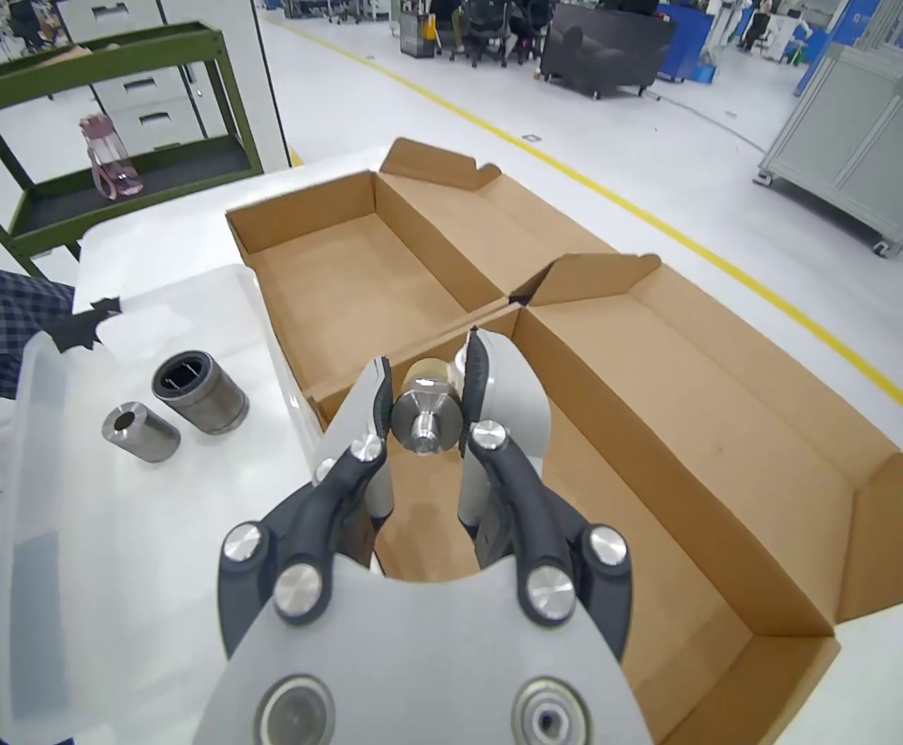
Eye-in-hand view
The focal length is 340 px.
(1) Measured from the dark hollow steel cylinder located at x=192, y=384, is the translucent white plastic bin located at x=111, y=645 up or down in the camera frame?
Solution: down
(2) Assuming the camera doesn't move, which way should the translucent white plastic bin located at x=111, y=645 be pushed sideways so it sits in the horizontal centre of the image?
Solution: right
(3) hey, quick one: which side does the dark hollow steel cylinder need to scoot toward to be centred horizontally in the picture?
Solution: right
